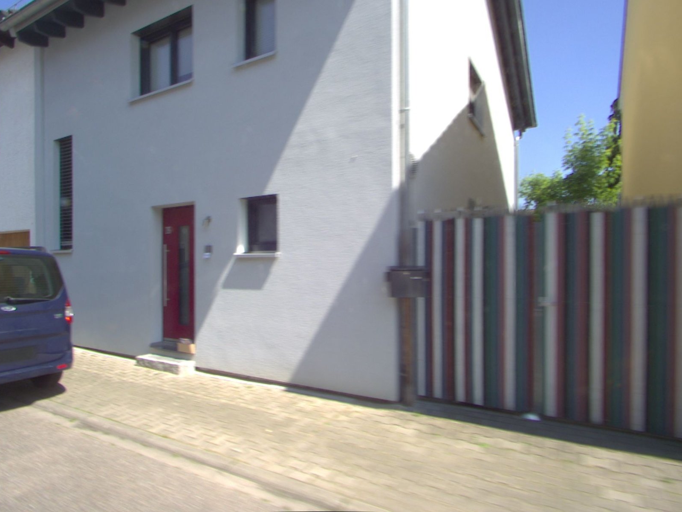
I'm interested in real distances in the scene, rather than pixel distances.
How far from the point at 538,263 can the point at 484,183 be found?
16.4ft

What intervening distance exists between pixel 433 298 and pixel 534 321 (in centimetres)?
100

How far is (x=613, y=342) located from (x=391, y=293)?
203 cm

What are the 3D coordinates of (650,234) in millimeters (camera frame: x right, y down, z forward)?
(2654, -180, 3731)

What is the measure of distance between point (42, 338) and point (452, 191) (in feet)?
18.9

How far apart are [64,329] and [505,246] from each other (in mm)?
5049

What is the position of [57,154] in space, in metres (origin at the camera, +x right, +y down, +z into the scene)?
(-5.57, -1.92, 8.02)

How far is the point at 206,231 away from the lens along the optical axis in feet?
19.5

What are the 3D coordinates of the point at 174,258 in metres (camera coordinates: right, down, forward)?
(-2.64, 0.04, 6.54)

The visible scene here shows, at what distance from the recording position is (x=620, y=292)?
12.5ft

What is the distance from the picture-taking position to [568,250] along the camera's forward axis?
3.99 m

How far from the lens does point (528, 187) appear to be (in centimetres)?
1387

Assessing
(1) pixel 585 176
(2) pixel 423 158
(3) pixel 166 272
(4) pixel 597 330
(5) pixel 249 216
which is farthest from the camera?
(1) pixel 585 176

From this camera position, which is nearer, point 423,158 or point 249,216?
point 423,158

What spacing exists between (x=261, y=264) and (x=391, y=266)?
180cm

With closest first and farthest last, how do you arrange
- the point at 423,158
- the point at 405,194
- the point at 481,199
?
the point at 405,194
the point at 423,158
the point at 481,199

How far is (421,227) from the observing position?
15.4 ft

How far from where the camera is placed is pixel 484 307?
436 cm

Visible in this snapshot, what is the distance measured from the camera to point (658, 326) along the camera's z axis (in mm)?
3654

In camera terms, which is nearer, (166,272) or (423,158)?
(423,158)

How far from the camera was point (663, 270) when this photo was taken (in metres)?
3.66

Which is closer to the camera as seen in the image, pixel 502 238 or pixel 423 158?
pixel 502 238

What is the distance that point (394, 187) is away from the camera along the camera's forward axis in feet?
15.0
